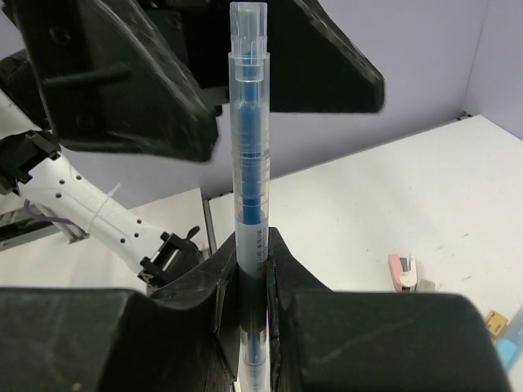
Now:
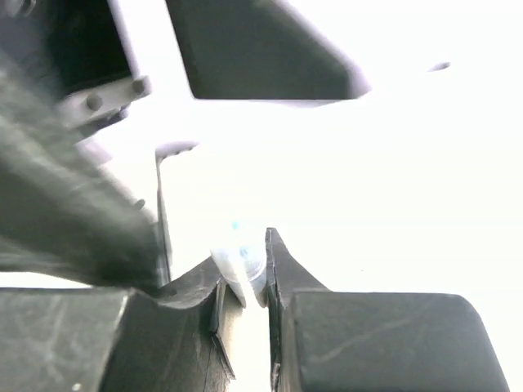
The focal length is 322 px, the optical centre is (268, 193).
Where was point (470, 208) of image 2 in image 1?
[506, 232]
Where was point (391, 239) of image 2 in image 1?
[432, 260]
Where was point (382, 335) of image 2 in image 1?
on the gripper
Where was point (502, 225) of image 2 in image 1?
out of view
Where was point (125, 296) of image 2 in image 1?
on the gripper
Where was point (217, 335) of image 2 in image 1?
on the gripper
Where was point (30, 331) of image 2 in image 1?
on the gripper
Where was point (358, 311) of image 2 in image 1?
on the gripper
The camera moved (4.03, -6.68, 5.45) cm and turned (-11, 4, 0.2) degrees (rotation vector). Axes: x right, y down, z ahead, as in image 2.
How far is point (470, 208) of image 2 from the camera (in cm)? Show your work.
Match in image 1: (506, 232)
Lens distortion: small
With the camera's turn undone = (506, 232) rotated by (11, -4, -0.2) degrees = (472, 169)
Disparity in y = 169 - 208 = -39 px
Pixels from centre = 169 - 193 = -24 px
Depth = (focal length · move down - pixels from centre · move ahead) / disparity = (322 · (-6.68) - (-24) · 5.45) / (-39) = (-2150.96 - (-130.8)) / (-39) = -2020.16 / (-39) = 51.8 cm
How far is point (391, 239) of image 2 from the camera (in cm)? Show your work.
Match in image 1: (432, 260)
Lens distortion: small
With the camera's turn undone = (432, 260) rotated by (11, -4, -0.2) degrees = (402, 196)
Disparity in y = 196 - 239 = -43 px
Pixels from centre = 196 - 193 = 3 px
Depth = (focal length · move down - pixels from centre · move ahead) / disparity = (322 · (-6.68) - 3 · 5.45) / (-43) = (-2150.96 - 16.35) / (-43) = -2167.31 / (-43) = 50.4 cm
